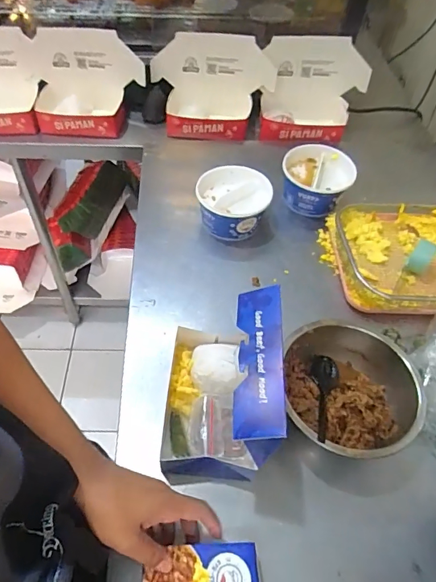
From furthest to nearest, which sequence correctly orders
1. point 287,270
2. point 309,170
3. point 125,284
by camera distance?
point 125,284 → point 309,170 → point 287,270

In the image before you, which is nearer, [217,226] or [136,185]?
[217,226]

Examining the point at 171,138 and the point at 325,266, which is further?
the point at 171,138

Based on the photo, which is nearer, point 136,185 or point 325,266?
point 325,266

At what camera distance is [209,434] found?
487 millimetres

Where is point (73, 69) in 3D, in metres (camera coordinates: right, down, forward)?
(-0.333, -0.509, 0.946)

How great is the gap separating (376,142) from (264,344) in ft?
2.310

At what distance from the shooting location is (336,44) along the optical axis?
0.874m

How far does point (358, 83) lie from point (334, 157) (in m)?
0.260

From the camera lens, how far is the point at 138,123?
0.987 m

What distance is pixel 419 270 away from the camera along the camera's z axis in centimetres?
68.3

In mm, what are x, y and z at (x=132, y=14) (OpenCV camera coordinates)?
(-201, -644, 965)

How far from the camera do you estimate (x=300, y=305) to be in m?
0.665

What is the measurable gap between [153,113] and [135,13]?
0.229m

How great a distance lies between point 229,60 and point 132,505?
0.879 meters

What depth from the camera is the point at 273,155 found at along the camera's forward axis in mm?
902

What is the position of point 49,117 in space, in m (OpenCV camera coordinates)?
(-0.371, -0.381, 0.902)

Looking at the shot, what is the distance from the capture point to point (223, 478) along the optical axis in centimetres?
49.8

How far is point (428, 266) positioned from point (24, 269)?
1.203m

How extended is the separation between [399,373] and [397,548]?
0.638 ft

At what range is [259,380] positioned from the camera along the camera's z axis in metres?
0.418

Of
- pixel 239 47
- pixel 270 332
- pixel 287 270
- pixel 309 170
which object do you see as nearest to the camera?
pixel 270 332

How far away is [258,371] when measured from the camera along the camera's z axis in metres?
0.425
